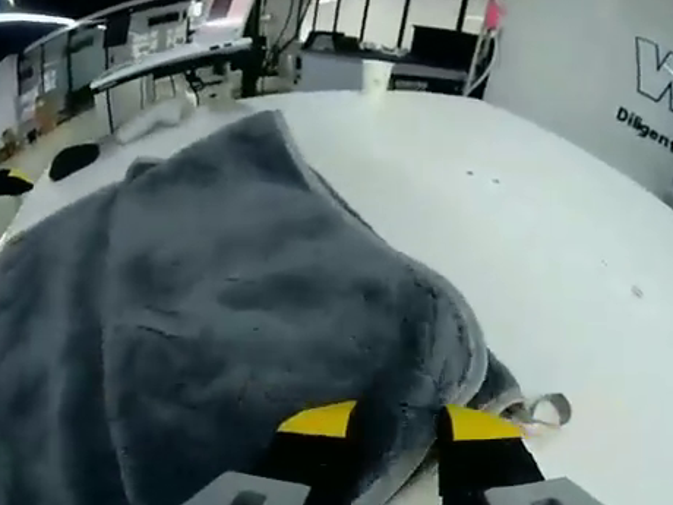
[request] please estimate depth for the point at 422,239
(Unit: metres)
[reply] 0.250 metres
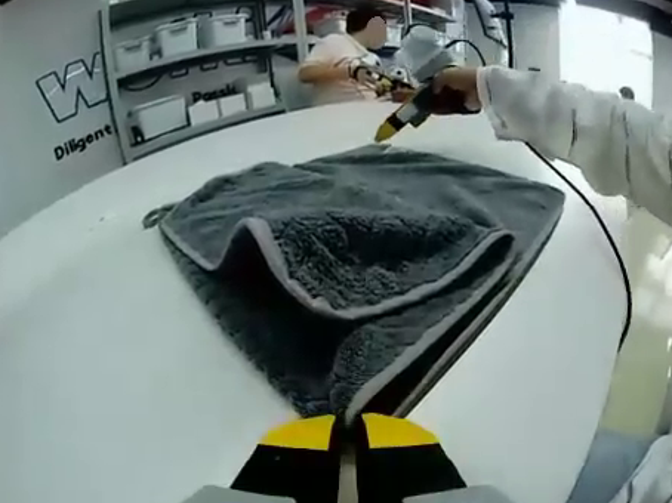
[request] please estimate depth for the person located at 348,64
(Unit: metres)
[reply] 1.423 metres
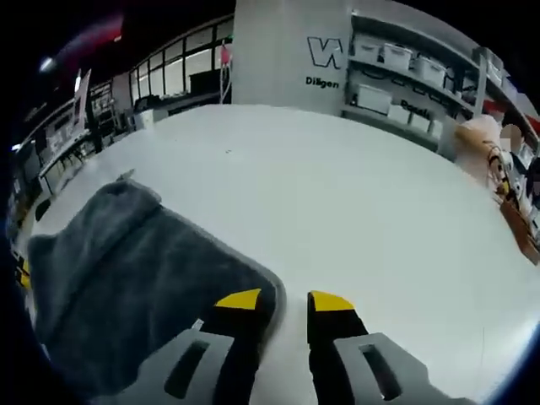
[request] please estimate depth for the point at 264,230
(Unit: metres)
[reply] 0.186 metres
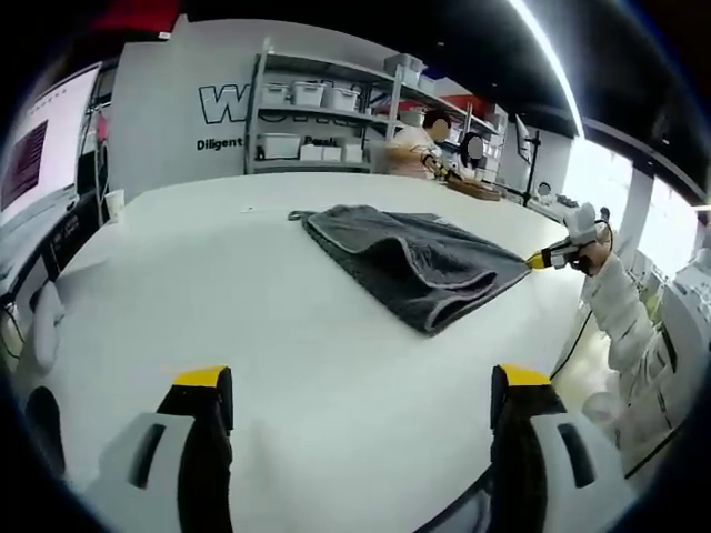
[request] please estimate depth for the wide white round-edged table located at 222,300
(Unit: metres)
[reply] 0.222 metres
